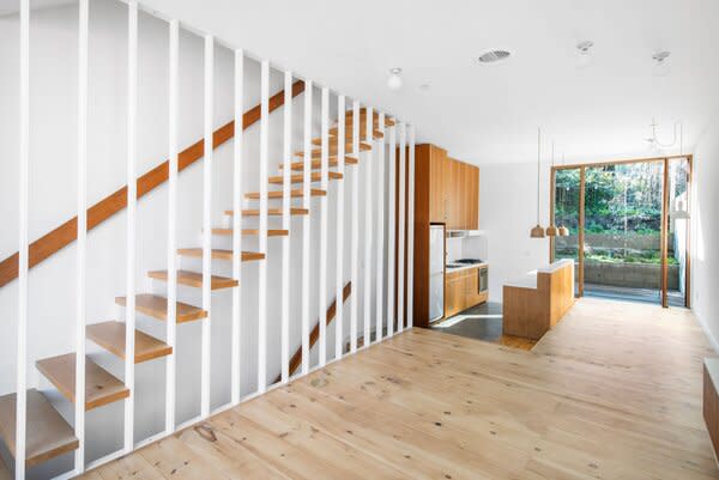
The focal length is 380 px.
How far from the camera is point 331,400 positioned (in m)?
2.71

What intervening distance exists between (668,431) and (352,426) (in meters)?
1.96

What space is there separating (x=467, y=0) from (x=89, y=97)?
99.3 inches

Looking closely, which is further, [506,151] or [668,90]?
[506,151]

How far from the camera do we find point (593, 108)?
397cm

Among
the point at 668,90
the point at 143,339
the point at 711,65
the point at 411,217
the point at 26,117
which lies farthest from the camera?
the point at 411,217

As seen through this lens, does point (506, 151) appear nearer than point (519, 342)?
No

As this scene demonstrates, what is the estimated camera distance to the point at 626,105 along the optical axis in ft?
12.7

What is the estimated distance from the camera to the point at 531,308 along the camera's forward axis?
5.05 m

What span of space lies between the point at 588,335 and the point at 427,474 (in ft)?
11.8

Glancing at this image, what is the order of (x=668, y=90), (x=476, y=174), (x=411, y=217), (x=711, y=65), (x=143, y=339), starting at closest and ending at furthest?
(x=143, y=339) → (x=711, y=65) → (x=668, y=90) → (x=411, y=217) → (x=476, y=174)

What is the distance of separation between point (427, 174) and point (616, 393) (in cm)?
354

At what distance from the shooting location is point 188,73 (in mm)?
3133

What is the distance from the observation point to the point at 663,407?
8.79ft

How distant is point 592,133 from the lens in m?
5.03

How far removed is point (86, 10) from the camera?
6.59ft

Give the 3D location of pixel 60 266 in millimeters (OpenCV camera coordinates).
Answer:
(-1962, 173, 2486)

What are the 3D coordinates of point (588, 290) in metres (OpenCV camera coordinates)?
(4.29, 0.94, 7.07)

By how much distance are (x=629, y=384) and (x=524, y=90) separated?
8.75ft

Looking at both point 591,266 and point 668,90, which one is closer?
point 668,90

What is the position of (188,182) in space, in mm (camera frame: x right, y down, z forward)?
(-1427, -481, 3166)

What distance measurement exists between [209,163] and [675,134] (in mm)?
5801

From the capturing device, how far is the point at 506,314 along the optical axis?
5281mm
